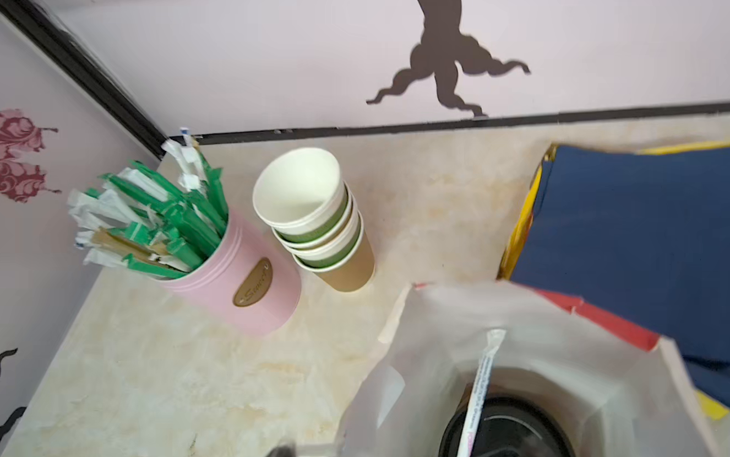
Is point [594, 15] at less than 8 in from the camera? Yes or no? no
If I drew a straight line from point [294, 252] to point [105, 390], how long would it be? I need it in inches. 14.2 in
How much further away from here is point [105, 390] than point [294, 252]? I need it in inches. 5.7 in
